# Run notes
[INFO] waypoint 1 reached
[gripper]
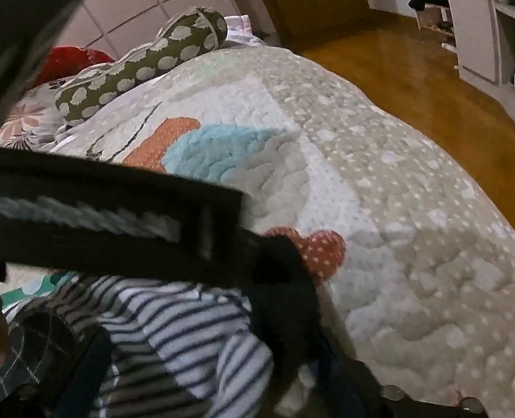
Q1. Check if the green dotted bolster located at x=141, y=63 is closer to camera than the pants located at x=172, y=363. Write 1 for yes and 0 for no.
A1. 0

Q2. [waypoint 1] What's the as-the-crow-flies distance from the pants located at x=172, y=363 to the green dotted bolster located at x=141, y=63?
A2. 61.1 centimeters.

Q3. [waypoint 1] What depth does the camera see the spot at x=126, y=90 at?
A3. 57.2 centimeters.

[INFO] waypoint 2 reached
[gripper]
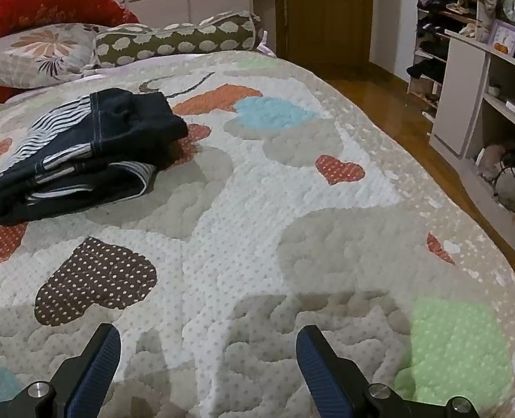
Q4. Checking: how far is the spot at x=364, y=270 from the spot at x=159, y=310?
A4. 12.1 centimeters.

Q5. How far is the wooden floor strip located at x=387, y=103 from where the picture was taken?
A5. 207.0 centimeters.

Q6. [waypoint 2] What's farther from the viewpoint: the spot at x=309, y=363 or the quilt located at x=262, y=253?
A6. The quilt located at x=262, y=253.

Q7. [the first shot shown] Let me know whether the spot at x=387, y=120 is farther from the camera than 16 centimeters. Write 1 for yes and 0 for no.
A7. 1

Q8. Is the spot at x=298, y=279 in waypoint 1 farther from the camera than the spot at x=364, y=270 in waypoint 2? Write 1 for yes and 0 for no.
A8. 0

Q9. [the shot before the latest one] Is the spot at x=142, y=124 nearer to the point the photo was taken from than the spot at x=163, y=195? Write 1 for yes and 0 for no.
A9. 0

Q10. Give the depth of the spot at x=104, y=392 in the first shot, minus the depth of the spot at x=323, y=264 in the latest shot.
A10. -8.7 centimeters.

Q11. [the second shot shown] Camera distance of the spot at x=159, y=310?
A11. 14.7 centimeters.

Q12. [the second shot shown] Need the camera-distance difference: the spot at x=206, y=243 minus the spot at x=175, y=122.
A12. -5.2 centimeters.

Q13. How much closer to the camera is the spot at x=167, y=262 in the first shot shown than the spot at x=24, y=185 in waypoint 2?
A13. 13.0 centimeters.

